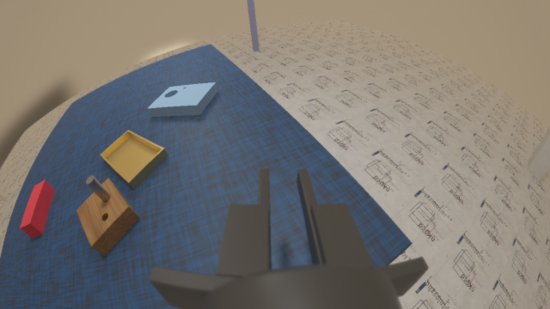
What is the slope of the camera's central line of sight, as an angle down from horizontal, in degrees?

44°

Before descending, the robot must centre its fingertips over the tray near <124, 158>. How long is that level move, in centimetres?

21.9 centimetres

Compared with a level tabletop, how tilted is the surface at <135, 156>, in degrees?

0°

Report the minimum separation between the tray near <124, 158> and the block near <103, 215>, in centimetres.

1.4 centimetres

